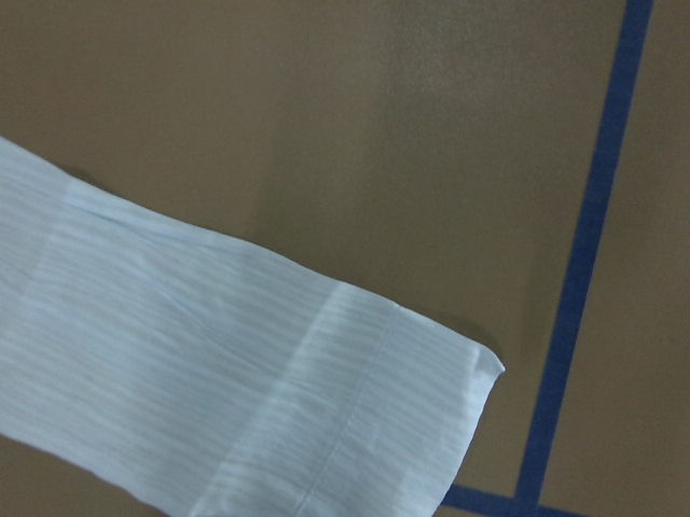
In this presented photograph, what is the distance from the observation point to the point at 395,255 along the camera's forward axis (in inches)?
8.24

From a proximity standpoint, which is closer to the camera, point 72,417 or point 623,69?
point 623,69

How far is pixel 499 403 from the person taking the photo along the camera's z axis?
207 mm

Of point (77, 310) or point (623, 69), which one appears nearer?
point (623, 69)

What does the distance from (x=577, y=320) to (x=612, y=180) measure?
59 millimetres

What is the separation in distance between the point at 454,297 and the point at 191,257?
0.11m

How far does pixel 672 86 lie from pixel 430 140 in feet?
0.32

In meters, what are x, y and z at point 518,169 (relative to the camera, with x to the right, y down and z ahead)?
(0.070, -0.036, 0.204)

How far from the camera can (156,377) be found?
0.713 ft

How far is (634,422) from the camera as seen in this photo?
0.20m

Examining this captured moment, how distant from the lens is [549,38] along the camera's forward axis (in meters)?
0.20

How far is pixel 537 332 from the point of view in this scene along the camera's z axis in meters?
0.20

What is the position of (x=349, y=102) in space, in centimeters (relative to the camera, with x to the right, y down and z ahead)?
(0.1, -6.5, 21.0)

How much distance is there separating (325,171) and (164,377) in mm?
113

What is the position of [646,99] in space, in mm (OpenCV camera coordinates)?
(121, -63, 200)

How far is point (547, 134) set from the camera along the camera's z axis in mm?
203

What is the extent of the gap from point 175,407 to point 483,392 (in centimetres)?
13.1

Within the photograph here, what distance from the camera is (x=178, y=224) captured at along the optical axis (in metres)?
0.22

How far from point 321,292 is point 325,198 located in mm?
40

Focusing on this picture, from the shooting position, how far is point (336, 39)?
210mm
